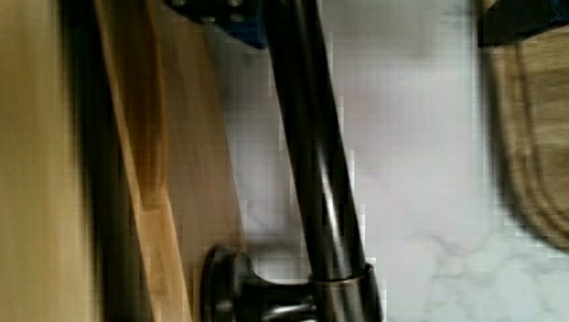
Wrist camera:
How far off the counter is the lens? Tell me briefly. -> It's 24.1 centimeters up.
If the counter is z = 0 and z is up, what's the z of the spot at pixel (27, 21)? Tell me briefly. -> It's 13.1 centimeters up.
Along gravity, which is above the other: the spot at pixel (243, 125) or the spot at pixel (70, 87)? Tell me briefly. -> It's the spot at pixel (70, 87).
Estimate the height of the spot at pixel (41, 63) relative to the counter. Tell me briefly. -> Its height is 13.1 centimeters.
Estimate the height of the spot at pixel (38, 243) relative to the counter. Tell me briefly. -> It's 13.2 centimeters up.
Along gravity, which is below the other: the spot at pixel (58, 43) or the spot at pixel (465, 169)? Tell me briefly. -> It's the spot at pixel (465, 169).
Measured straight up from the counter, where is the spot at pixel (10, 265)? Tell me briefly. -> Its height is 13.3 centimeters.
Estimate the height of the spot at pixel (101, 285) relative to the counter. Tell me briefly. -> Its height is 12.7 centimeters.
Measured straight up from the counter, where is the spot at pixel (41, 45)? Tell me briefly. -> Its height is 13.1 centimeters.
